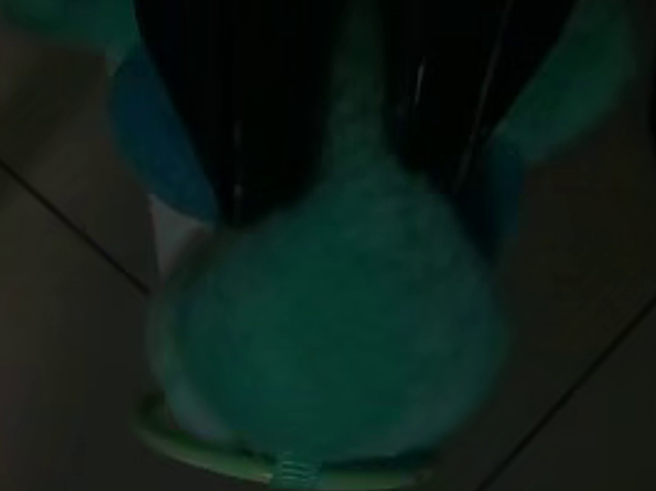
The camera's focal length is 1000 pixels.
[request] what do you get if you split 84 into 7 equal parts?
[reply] each part is 12.
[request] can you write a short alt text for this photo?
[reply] a dim close-up of a fuzzy teal object with a pale green loop, above a tiled surface.
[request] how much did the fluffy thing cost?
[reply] i can't tell what it cost from a photo.
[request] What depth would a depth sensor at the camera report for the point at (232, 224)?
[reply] Roughly 0.095 m.
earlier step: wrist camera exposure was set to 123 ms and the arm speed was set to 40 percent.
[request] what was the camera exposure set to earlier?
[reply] 123 ms
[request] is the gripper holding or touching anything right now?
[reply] the dark fingers look to be on or right against a fuzzy teal object, though it's too dark to tell if the grip is firm.
